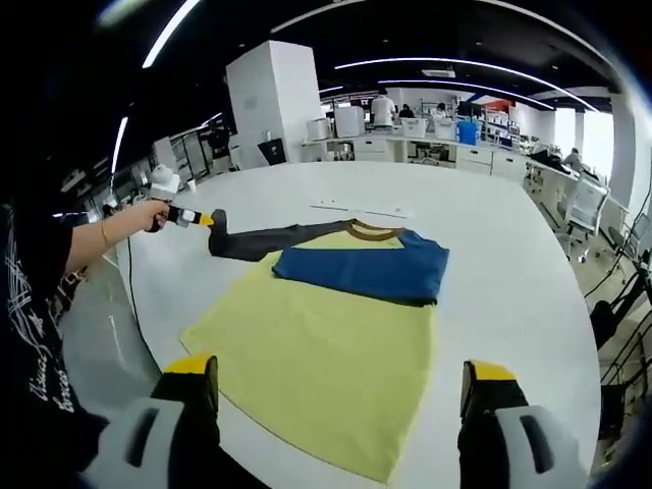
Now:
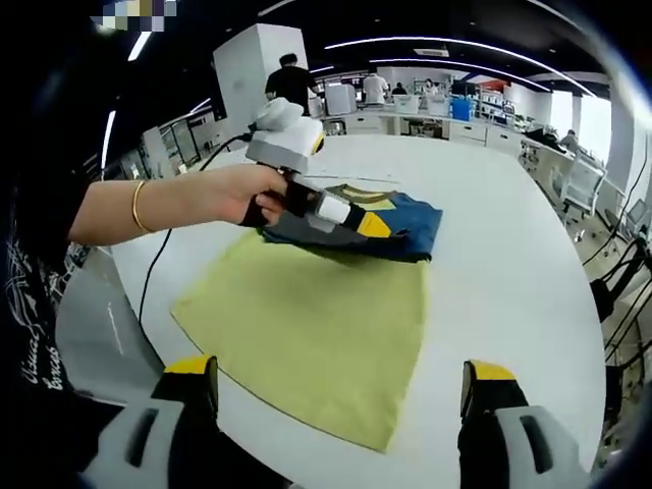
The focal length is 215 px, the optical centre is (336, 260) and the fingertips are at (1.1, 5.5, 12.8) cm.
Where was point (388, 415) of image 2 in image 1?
[390, 449]
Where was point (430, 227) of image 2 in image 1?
[437, 269]
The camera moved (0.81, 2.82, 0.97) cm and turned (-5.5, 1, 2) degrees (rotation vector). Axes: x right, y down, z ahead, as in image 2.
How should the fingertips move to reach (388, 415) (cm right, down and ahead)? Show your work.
Match in image 1: (390, 449)
Lens distortion: too large to triangulate
Estimated depth ≈ 15.2 cm
Right of the camera ≈ 4.7 cm
Down from the camera ≈ 13.9 cm
Offset = (right, down, depth) − fingertips = (4.7, 13.9, 15.2) − (1.1, 5.5, 12.8) = (3.6, 8.4, 2.4) cm
Would closing now pinch that exact spot? no
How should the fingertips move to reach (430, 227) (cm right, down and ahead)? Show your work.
Match in image 1: (437, 269)
Lens distortion: too large to triangulate
Estimated depth ≈ 32.4 cm
Right of the camera ≈ 15.3 cm
Down from the camera ≈ -5.4 cm
Offset = (right, down, depth) − fingertips = (15.3, -5.4, 32.4) − (1.1, 5.5, 12.8) = (14.2, -10.9, 19.6) cm
Would closing now pinch that exact spot? no
